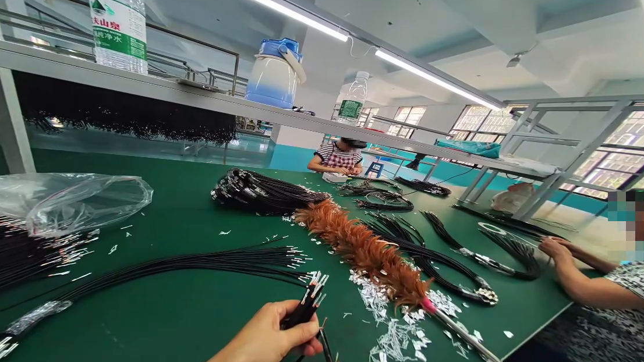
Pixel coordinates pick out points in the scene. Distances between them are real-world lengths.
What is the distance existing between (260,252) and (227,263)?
7.5 cm

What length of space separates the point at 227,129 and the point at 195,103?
5.296 ft

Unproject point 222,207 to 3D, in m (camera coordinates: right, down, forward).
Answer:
(-0.356, 0.125, 0.653)

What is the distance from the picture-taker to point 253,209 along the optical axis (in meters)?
0.672

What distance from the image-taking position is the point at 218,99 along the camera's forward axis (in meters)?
0.332

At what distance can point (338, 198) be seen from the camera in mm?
1005

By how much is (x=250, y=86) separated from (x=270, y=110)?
0.109 metres

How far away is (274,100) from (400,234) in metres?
0.741

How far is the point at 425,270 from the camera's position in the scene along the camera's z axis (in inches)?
22.05

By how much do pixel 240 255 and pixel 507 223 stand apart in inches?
62.65

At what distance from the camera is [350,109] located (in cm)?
47.7

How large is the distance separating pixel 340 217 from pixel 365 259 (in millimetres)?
170

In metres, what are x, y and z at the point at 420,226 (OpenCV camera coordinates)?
(0.446, 0.271, 0.853)

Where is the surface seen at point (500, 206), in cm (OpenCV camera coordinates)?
(147.8, 27.6, 155.1)

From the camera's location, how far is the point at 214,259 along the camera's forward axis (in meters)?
0.422

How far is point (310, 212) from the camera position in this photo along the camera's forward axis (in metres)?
0.669

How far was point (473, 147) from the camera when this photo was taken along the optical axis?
0.924 m

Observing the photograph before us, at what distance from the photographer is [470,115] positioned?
21.439ft
